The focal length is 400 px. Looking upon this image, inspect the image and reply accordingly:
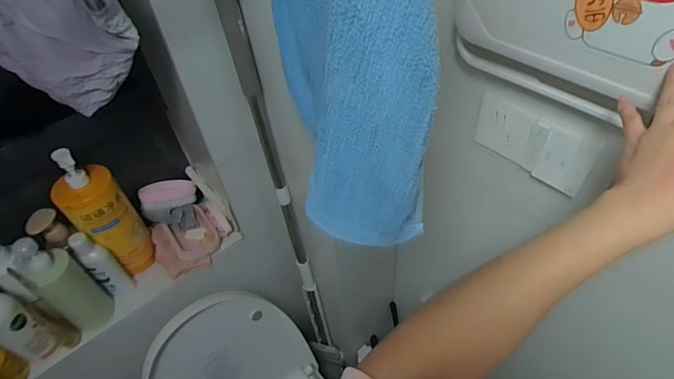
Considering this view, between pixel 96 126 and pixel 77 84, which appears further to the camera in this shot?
pixel 96 126

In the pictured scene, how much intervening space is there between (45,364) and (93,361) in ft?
0.313

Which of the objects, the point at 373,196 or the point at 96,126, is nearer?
the point at 373,196

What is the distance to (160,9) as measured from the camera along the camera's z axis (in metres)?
0.562

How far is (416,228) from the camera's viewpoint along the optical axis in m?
0.296

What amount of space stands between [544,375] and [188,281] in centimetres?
96.7

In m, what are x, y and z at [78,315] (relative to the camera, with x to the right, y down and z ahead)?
(-0.530, 0.258, 0.818)

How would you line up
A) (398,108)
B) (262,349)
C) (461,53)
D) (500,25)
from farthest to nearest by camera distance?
(262,349)
(461,53)
(500,25)
(398,108)

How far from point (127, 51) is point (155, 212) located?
0.447 meters

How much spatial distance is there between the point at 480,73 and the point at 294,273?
2.486 ft

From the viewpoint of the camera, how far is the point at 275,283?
1.089m

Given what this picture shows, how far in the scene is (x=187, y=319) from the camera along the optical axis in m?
0.821

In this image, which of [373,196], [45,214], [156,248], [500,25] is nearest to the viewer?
[373,196]

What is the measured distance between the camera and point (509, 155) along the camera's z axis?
23.66 inches

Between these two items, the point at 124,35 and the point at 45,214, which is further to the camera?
the point at 45,214

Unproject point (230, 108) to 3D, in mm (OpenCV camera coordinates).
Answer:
(-199, -151, 743)

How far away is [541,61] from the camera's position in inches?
18.29

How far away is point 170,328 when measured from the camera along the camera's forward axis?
31.58 inches

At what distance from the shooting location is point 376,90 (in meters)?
0.205

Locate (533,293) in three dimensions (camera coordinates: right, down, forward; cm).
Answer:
(14.5, 7.6, 29.4)

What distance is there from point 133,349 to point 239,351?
0.770 ft

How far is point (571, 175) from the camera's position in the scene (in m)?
0.537

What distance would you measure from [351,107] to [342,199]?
0.075m
